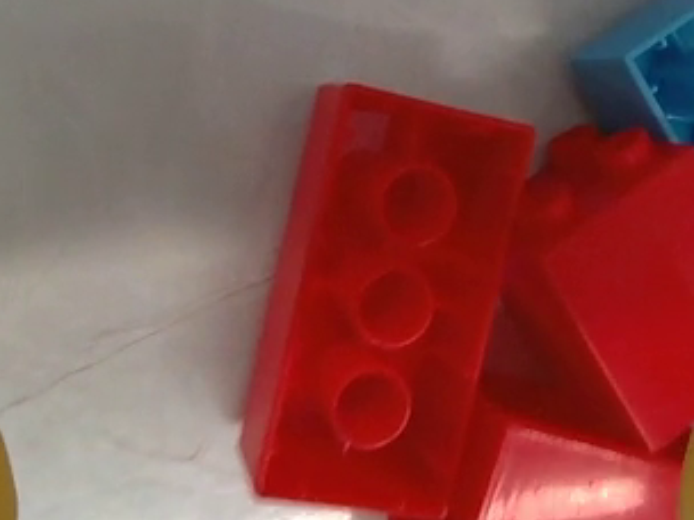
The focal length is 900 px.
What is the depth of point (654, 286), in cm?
13.8
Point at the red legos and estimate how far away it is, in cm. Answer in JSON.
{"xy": [386, 293], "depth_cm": 13.8}
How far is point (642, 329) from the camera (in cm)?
13.8
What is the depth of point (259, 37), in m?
0.15
